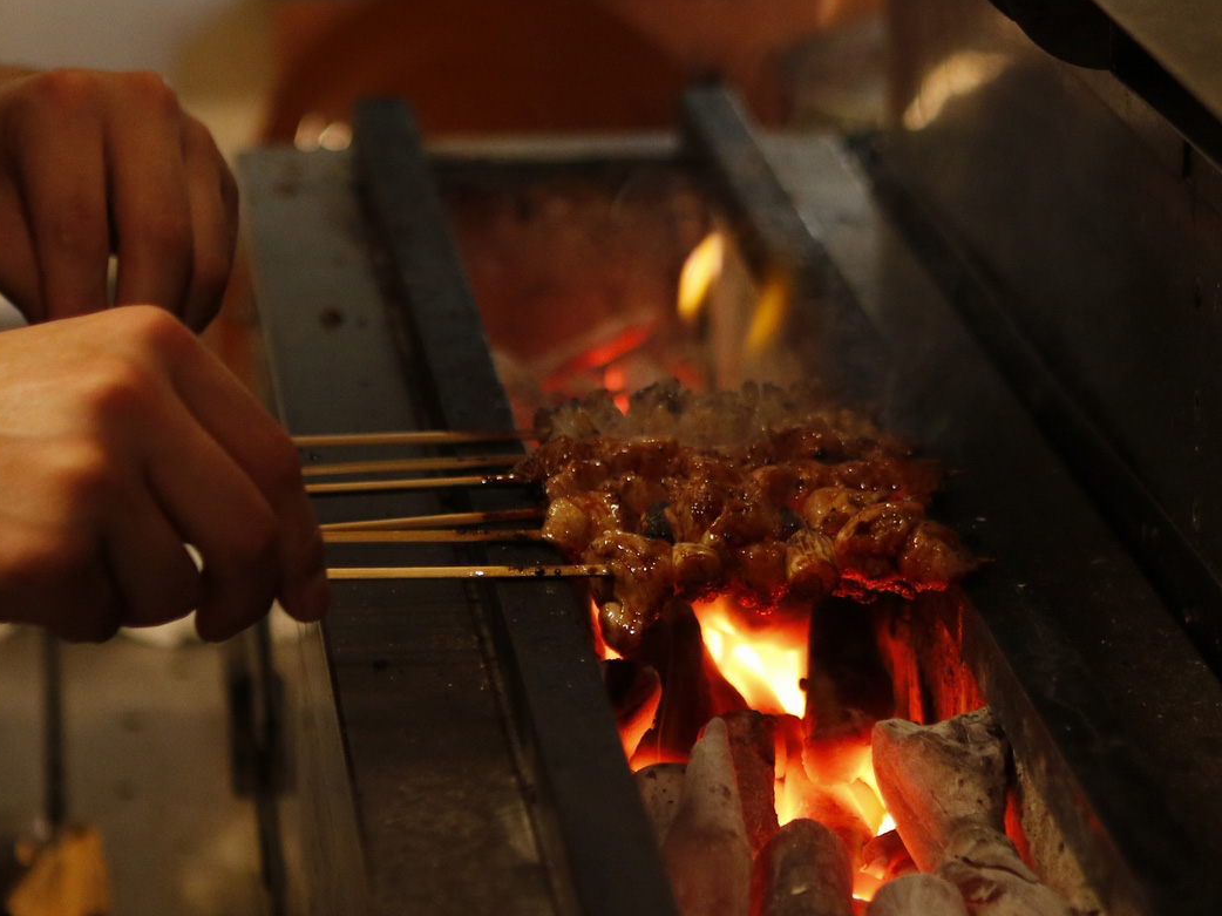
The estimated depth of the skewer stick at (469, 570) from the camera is 53 cm.
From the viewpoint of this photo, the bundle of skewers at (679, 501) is 57 cm away.
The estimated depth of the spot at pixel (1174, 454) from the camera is 53 cm.
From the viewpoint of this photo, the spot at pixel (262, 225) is 73 cm away.
